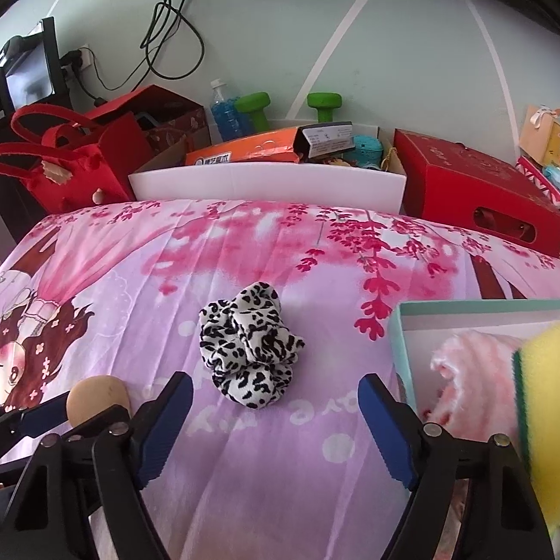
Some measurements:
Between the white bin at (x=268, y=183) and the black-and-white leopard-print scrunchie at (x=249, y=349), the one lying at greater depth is the white bin.
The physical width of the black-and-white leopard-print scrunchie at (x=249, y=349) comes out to 2.1 inches.
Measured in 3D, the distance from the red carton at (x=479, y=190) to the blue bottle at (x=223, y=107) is 20.1 inches.
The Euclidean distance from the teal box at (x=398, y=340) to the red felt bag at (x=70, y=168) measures 20.5 inches.
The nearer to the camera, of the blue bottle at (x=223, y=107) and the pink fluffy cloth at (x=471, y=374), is the pink fluffy cloth.
